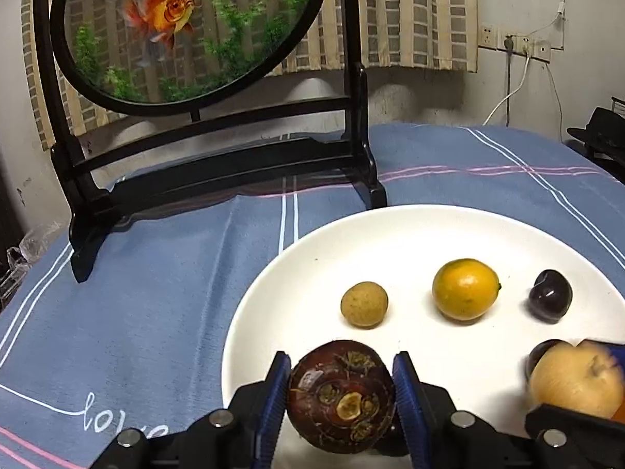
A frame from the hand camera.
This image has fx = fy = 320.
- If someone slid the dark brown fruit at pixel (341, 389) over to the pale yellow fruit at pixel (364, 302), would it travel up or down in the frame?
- up
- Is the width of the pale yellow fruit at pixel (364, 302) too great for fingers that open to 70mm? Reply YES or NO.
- NO
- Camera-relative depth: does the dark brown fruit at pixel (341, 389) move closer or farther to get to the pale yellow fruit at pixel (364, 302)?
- farther
